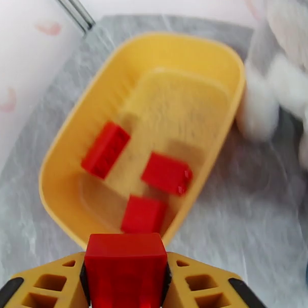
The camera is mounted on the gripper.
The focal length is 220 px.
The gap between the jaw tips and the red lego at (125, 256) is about 2.5 centimetres.
